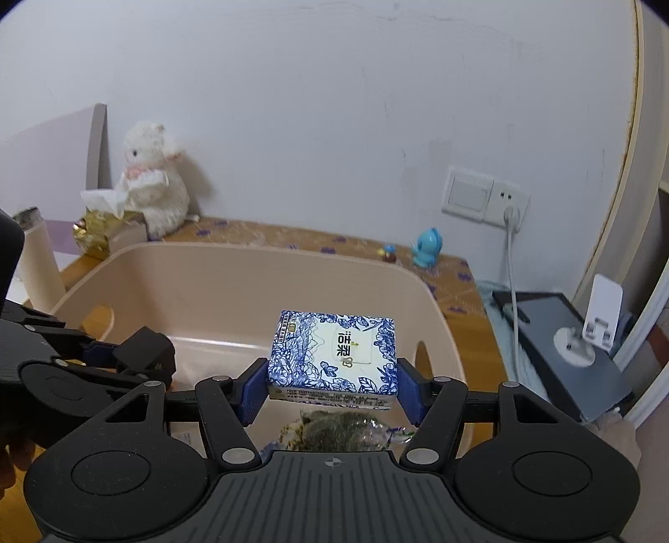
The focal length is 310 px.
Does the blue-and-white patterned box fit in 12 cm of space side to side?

yep

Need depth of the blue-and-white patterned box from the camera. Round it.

13 cm

